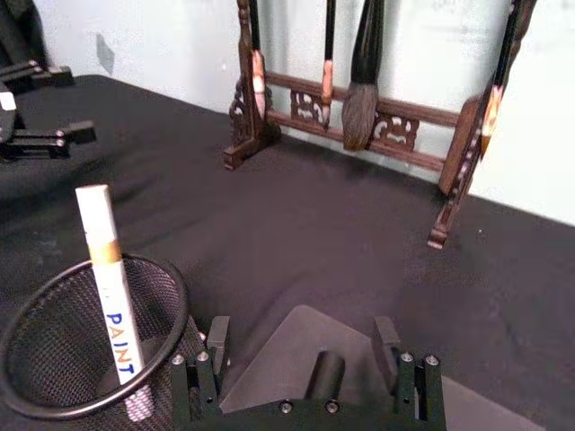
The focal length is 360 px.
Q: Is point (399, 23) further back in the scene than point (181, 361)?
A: Yes
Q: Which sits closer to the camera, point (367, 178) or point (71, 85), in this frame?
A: I'd say point (71, 85).
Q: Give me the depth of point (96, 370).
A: It's 0.228 meters away.
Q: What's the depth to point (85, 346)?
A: That's 0.216 meters.
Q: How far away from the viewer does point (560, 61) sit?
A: I'd estimate 0.276 meters.
